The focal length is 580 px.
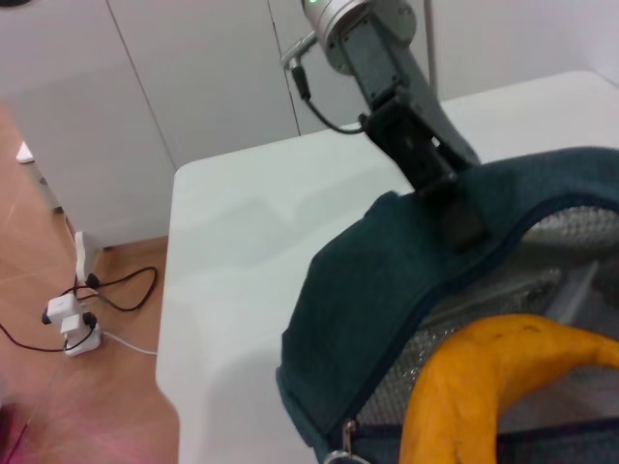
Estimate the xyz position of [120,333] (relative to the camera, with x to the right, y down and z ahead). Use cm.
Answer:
(-54.0, 27.5, 162.8)

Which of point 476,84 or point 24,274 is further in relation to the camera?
point 24,274

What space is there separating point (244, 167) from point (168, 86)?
35.88 inches

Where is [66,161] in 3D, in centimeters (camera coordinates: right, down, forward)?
(-71.8, -20.9, 169.9)

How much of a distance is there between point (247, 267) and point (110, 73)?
113.2cm

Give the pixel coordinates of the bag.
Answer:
[387,291]

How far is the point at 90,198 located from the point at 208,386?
1430mm

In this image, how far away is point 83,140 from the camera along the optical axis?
5.445 feet

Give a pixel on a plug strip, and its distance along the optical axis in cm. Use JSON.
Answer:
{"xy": [68, 320], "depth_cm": 156.7}

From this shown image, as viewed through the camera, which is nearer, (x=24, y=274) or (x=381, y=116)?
(x=381, y=116)

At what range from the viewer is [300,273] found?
596mm

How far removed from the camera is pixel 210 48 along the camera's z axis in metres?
1.516

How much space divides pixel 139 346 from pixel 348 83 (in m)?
0.903

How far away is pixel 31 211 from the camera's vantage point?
2260 millimetres

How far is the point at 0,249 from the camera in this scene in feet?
6.856

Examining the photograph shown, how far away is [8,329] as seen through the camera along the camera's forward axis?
5.707 ft

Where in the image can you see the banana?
(493,388)

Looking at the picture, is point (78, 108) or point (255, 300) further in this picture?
point (78, 108)

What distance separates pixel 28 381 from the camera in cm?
155.2

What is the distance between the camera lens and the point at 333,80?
62.22 inches
